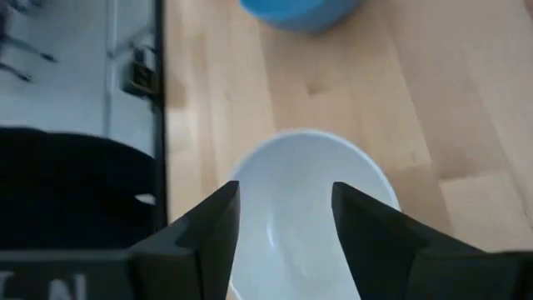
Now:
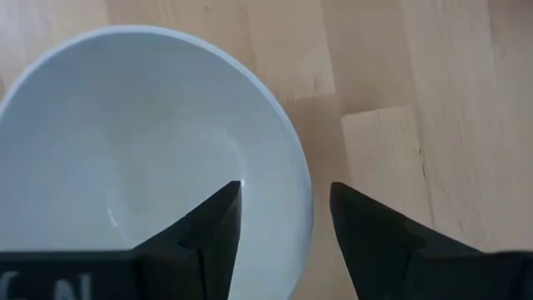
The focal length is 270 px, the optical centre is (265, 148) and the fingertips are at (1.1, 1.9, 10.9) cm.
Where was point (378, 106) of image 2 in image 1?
[472, 171]
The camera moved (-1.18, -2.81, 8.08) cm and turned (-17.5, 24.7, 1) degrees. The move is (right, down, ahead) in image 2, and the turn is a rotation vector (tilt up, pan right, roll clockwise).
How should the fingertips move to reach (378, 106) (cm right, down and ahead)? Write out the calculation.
Match in image 1: (472, 171)
Lens distortion: small
Corrected for the turn = (472, 171) rotated by (17.5, -24.7, -1) degrees = (328, 88)
Shift in x = 328 - 378 = -50 px
Pixels from centre = 328 - 265 = 63 px
Depth = (focal length * move right - pixels from centre * move ahead) / shift = (270 * (-1.18) - 63 * 8.08) / (-50) = (-318.6 - 509.04) / (-50) = -827.64 / (-50) = 16.6 cm
Right of the camera = (x - centre x) * depth / focal length = (378 - 265) * 16.6 / 270 = 6.9 cm
Down from the camera = (y - centre y) * depth / focal length = (106 - 148) * 16.6 / 270 = -2.6 cm
From the fingertips = (right, down, depth) - fingertips = (6.9, -2.6, 16.6) - (1.1, 1.9, 10.9) = (5.8, -4.5, 5.7) cm
Would the fingertips close on that exact spot? no
